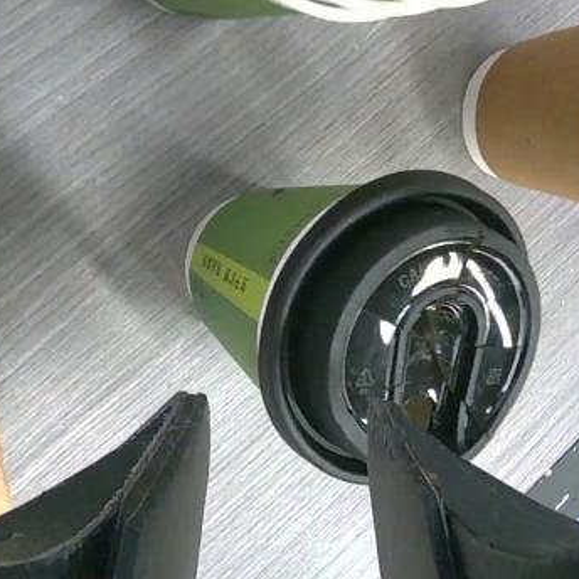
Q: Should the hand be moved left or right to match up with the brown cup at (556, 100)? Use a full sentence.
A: With respect to the fingers, the brown cup at (556, 100) is located on the right.
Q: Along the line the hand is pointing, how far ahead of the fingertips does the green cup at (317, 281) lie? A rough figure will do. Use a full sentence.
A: The green cup at (317, 281) lies ahead of the gripper tips, along the gripper axis, by 3 centimetres.
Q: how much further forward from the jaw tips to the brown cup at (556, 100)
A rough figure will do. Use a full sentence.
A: Depth-wise, along the approach, the brown cup at (556, 100) lies in front of the fingers by 14 centimetres.
